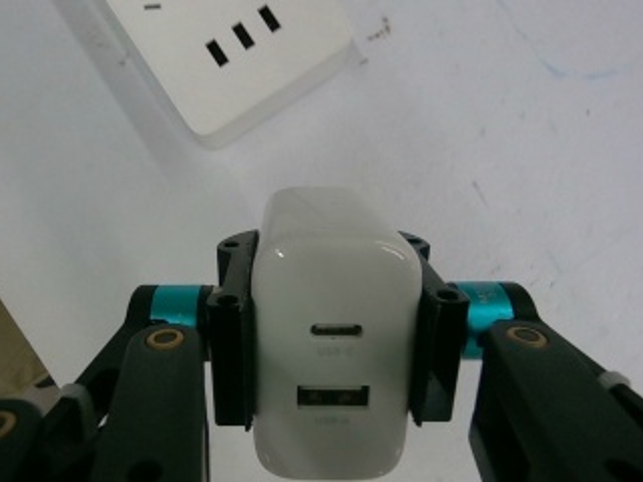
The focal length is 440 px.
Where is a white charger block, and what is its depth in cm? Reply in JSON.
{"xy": [336, 266], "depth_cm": 7.8}
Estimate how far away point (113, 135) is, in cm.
22.4
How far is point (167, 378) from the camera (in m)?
0.062
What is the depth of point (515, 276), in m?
0.221
